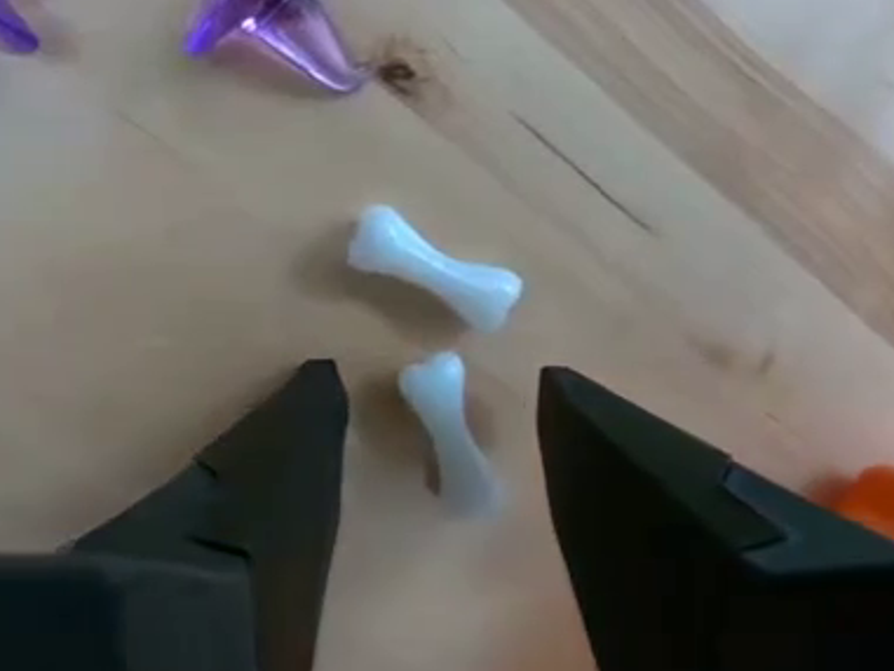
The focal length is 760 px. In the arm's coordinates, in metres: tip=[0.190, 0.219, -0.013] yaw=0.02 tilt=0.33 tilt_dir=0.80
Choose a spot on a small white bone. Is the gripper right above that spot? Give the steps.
Small white bone: pixel (439, 423)
Spot straight below the gripper: (450, 405)
Gap right in the picture ≈ -0.001 m
Gap up in the picture ≈ -0.003 m
Picture right, in the arm's axes = (cos(yaw), sin(yaw)) = (cos(0.02), sin(0.02)) = (1.000, 0.020)
Picture up, in the arm's axes = (-sin(yaw), cos(yaw)) = (-0.020, 1.000)
Move = gap right × picture right + gap up × picture up = -0.001 × (1.000, 0.020) + (-0.003) × (-0.020, 1.000) = (-0.001, -0.003) m
New position = tip + move = (0.190, 0.219) + (-0.001, -0.003) = (0.189, 0.216) m
Distance to move = √((-0.001)² + (-0.003)²) = 0.003 m
Lined up (within 0.02 m)? 0.003 < 0.02, so yes
